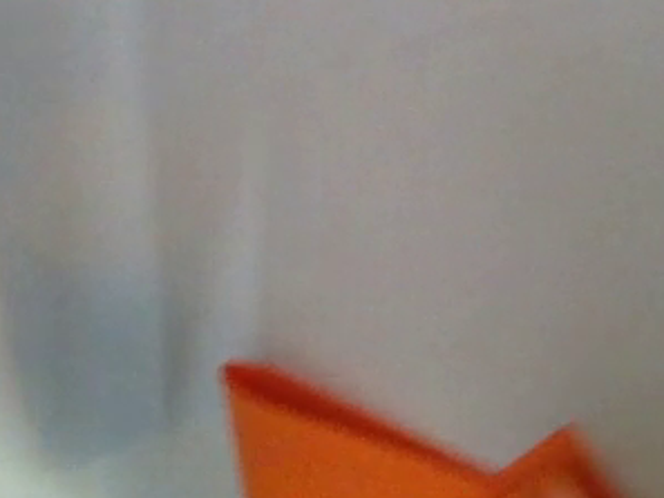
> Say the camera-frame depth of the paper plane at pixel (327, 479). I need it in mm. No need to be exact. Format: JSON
{"result_mm": 139}
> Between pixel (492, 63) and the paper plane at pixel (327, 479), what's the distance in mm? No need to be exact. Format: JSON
{"result_mm": 75}
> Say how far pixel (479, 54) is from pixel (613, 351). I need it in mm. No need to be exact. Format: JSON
{"result_mm": 35}
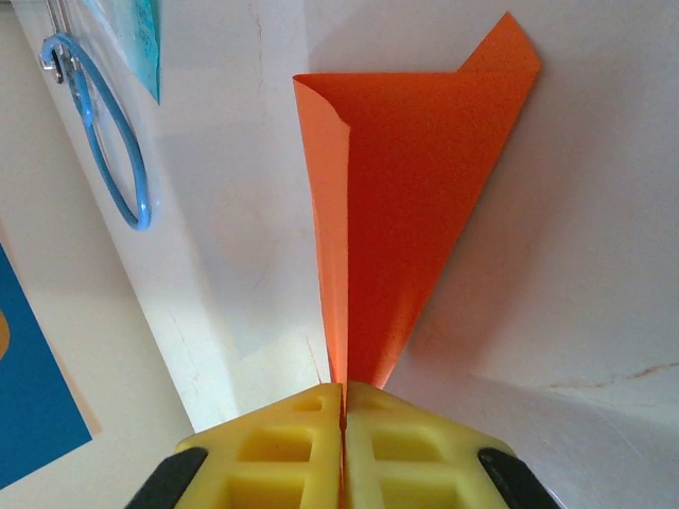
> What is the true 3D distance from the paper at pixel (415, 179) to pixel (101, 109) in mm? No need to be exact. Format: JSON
{"result_mm": 393}
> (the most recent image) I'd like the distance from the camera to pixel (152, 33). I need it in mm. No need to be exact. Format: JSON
{"result_mm": 222}
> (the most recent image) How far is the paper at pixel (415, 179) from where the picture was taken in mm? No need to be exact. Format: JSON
{"result_mm": 91}
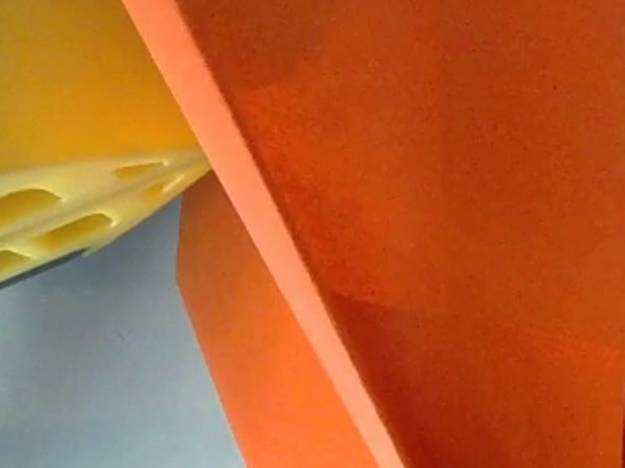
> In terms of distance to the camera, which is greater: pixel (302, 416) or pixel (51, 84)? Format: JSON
{"result": "pixel (302, 416)"}
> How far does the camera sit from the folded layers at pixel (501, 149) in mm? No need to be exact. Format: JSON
{"result_mm": 89}
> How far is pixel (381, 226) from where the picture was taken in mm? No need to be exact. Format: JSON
{"result_mm": 96}
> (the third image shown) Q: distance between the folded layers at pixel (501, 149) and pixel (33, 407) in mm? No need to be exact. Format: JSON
{"result_mm": 145}
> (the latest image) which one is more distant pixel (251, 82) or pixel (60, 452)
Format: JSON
{"result": "pixel (60, 452)"}
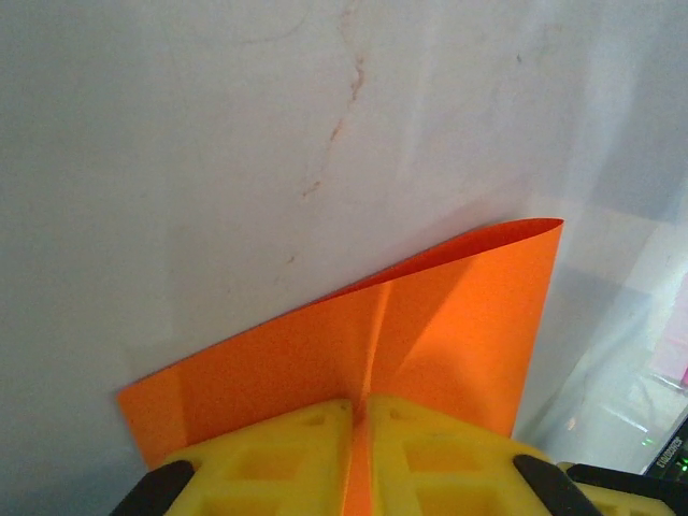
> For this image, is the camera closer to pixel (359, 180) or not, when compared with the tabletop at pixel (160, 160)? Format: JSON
{"result": false}
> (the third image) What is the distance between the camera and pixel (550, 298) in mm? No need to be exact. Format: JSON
{"result_mm": 84}
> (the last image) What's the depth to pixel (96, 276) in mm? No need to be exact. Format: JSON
{"result_mm": 53}
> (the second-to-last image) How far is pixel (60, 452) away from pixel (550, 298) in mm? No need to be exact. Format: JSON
{"result_mm": 133}
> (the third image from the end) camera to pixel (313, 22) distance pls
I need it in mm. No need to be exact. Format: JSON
{"result_mm": 128}
